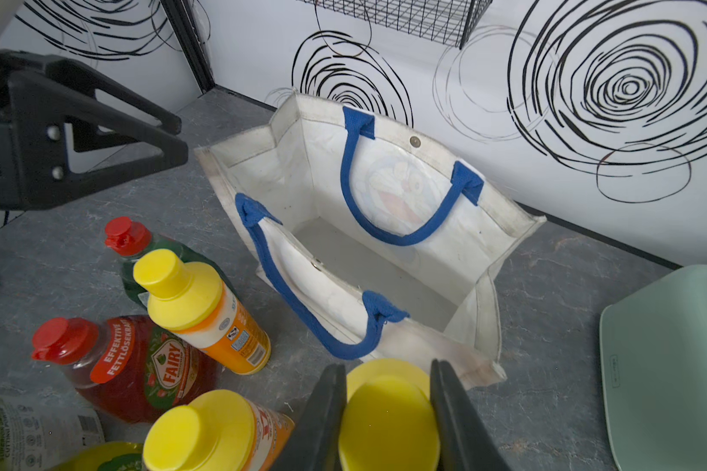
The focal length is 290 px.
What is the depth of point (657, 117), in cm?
41.7
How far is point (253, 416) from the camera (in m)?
0.203
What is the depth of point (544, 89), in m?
0.461
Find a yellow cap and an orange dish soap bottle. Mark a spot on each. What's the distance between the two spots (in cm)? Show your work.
Yellow cap: pixel (202, 437), depth ≈ 15.8 cm
Orange dish soap bottle: pixel (196, 307), depth ≈ 23.1 cm
Offset in the image plane ≈ 6.8 cm
Depth offset = 23.1 − 15.8 = 7.3 cm
Straight-line distance = √(offset in the image plane² + depth offset²) = √(6.8² + 7.3²) = 10.0 cm
